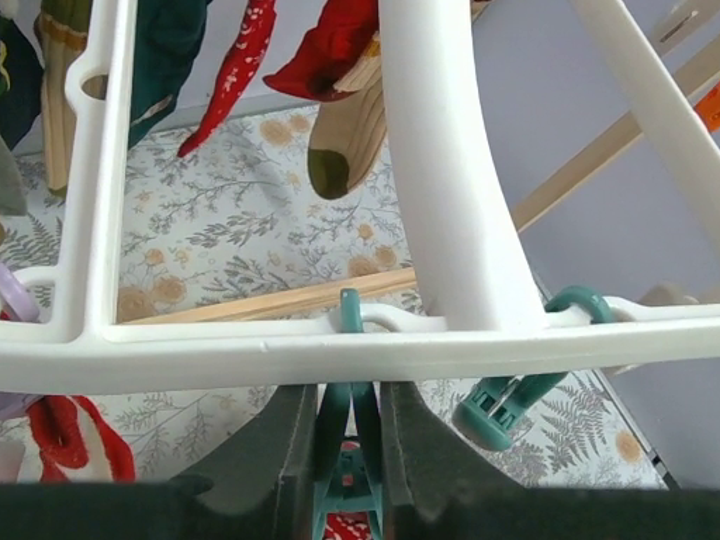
<question>Say the depth of the teal clip at (348, 470). Report lengths in cm. Just the number.</question>
<answer>12.1</answer>
